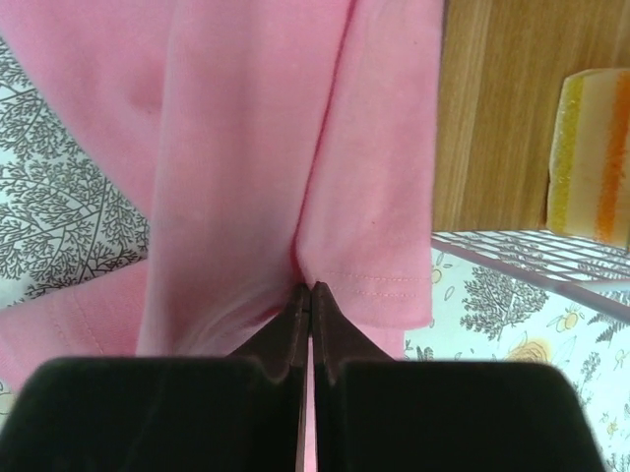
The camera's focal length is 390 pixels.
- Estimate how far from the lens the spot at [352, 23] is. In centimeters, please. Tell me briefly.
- From the viewpoint of this photo, the spot at [352, 23] is 12.8 cm away.
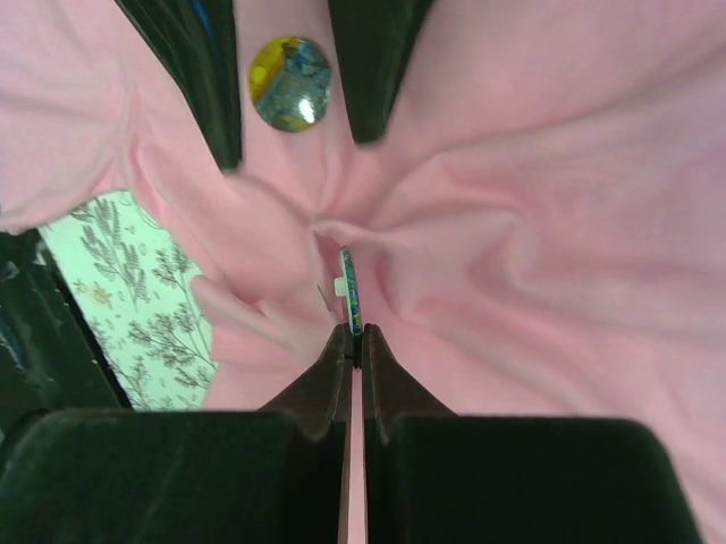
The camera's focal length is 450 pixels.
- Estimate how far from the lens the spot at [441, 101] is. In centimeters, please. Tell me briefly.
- From the viewpoint of this photo, the spot at [441, 101] is 20.2 cm away.
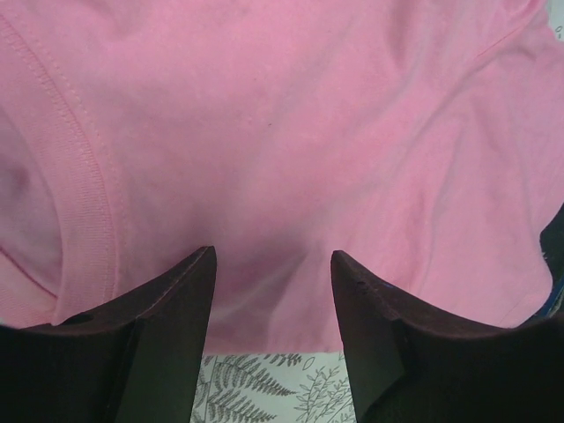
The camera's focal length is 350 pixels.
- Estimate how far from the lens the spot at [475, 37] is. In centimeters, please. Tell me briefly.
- From the viewpoint of this photo, the spot at [475, 37] is 16.6 cm away.
